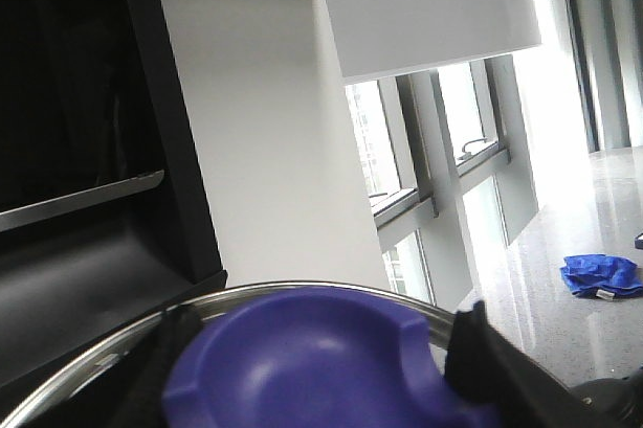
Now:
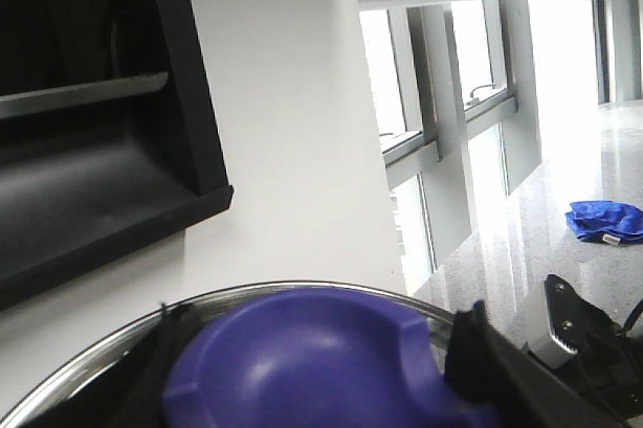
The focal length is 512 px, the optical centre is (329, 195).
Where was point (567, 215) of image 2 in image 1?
[561, 270]
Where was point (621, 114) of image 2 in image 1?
[611, 163]
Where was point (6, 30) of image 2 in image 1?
[17, 145]
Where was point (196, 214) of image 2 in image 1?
hidden
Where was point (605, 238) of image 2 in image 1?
[599, 293]
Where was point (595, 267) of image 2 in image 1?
[590, 324]
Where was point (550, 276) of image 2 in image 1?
moved
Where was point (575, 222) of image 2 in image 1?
[569, 278]
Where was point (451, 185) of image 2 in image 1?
[449, 240]
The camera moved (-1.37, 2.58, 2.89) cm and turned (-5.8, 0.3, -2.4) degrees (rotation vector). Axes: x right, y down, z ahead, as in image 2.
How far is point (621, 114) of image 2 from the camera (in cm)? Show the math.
Same point in image 1: (611, 163)
Lens distortion: small
With the camera's turn undone = (611, 163) rotated by (5.8, -0.3, 2.4) degrees = (613, 123)
Shift in y = 123 − 114 = 9 px, too small to triangulate
Depth by eye ≈ 201.2 cm
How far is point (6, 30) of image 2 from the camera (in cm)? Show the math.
Same point in image 1: (17, 145)
Lens distortion: small
With the camera's turn undone = (17, 145) rotated by (5.8, -0.3, 2.4) degrees = (12, 78)
Shift in y = 78 − 30 = 48 px
Pixels from centre = 78 − 195 = -117 px
Depth = (focal length × move down − pixels from centre × move ahead) ÷ shift = (512 × 2.58 − (-117) × 2.89) ÷ 48 = (1320.96 − (-338.13)) ÷ 48 = 1659.09 ÷ 48 = 34.6 cm
